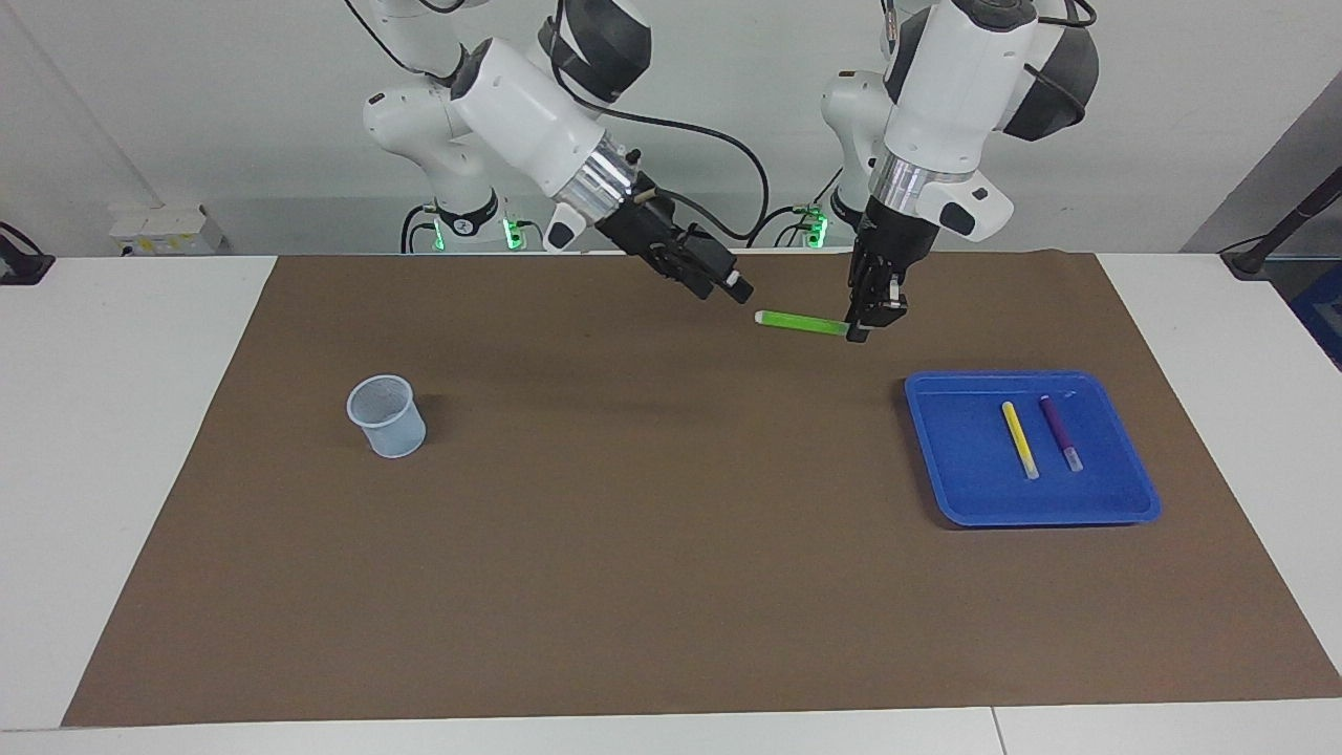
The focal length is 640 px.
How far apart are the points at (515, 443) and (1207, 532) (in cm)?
103.2
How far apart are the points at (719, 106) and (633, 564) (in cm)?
126.7
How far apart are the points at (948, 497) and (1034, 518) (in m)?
0.117
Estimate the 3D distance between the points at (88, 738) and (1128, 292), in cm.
171.7
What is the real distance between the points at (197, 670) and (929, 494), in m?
1.002
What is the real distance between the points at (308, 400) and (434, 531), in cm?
33.1
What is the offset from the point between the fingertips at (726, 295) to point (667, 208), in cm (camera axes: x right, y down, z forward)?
-6.6, -7.7, -8.1
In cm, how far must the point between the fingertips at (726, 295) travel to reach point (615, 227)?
15.6
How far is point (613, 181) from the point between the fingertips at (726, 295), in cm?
18.7
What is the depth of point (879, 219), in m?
0.621
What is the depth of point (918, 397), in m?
1.037
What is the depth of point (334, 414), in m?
1.012
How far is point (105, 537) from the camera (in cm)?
89.6
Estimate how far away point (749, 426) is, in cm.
102.3
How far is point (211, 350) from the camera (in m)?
1.086
